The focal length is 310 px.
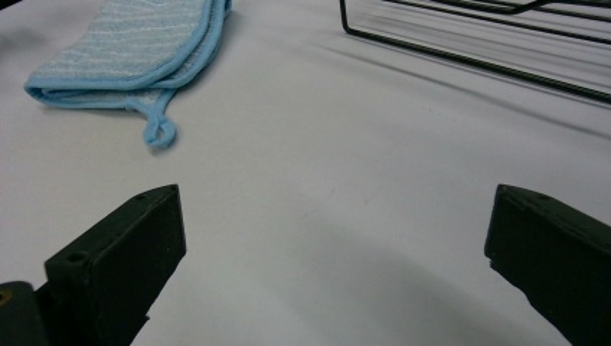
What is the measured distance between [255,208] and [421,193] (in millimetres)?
86

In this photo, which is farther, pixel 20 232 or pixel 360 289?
pixel 20 232

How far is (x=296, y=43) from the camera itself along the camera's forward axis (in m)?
0.26

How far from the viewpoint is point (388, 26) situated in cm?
25.2

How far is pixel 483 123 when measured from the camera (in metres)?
0.17

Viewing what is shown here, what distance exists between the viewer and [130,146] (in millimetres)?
220

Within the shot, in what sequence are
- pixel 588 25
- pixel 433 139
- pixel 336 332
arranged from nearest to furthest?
pixel 336 332 < pixel 433 139 < pixel 588 25

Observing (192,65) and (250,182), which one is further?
(192,65)

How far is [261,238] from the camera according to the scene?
0.513ft

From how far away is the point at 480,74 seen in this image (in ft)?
0.66

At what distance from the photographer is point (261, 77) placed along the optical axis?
0.24m

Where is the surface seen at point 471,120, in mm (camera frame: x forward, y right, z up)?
(178, 95, 30)

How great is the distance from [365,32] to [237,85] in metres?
0.11

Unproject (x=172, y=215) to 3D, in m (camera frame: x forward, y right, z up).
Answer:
(0.084, -0.036, -0.012)

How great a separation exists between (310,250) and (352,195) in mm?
36

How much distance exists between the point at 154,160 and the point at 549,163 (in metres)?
0.23

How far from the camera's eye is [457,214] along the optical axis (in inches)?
5.73
